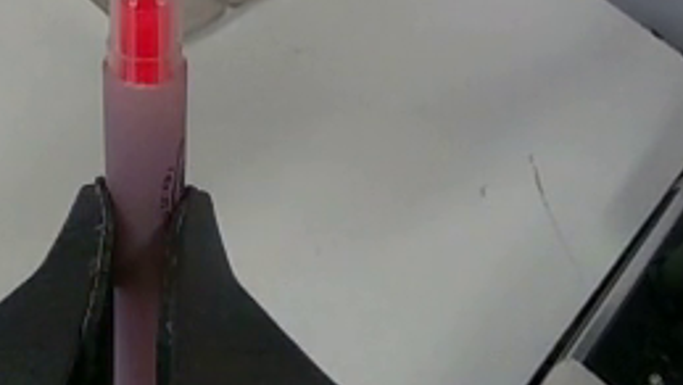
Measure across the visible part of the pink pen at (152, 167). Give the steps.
Real size ≈ 1.0 cm
Endpoints: (106, 167), (183, 167)
Apparent size = 183 − 106 = 77 px
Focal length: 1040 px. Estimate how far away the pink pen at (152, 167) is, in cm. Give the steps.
Depth = focal length × real size / apparent size = 1040 × 1.0 / 77 = 13.5 cm
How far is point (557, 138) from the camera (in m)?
0.732
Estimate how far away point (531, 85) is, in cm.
76.4
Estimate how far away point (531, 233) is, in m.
0.668
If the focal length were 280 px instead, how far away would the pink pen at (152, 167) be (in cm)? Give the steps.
Depth = focal length × real size / apparent size = 280 × 1.0 / 77 = 3.6 cm
